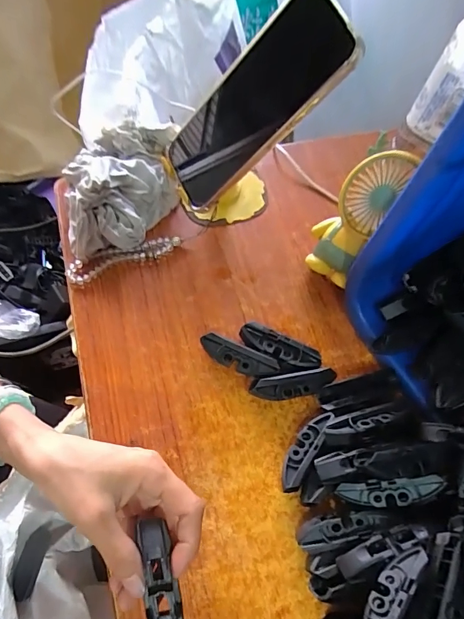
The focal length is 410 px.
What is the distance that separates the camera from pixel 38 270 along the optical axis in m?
0.709

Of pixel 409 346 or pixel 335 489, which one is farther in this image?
pixel 409 346

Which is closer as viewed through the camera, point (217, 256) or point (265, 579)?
point (265, 579)

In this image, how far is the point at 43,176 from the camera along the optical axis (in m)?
0.857

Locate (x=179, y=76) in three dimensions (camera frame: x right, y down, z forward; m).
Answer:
(-0.089, -0.344, 0.696)

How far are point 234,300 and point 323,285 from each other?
0.089 m

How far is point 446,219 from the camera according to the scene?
35.1cm

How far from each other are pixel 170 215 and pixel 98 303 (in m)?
0.128

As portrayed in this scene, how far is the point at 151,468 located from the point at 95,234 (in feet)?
0.788

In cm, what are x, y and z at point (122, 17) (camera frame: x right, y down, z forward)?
(-17.0, -41.6, 66.9)

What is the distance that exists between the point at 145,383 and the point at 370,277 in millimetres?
210

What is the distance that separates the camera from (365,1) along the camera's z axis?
3.094 ft

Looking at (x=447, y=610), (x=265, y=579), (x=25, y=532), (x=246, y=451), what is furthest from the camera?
(x=25, y=532)

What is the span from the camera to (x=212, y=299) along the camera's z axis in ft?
1.315

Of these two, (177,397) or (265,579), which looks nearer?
(265,579)

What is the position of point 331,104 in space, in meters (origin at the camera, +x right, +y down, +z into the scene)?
(0.233, -0.500, 1.215)

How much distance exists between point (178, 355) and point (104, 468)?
15.2cm

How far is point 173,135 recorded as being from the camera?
0.439 meters

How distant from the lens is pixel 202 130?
0.438 meters

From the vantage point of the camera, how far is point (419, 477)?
11.39 inches

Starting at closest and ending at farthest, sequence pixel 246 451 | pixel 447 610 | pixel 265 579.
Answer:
pixel 447 610, pixel 265 579, pixel 246 451

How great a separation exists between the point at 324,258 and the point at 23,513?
0.382 meters

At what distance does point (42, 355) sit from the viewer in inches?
29.92
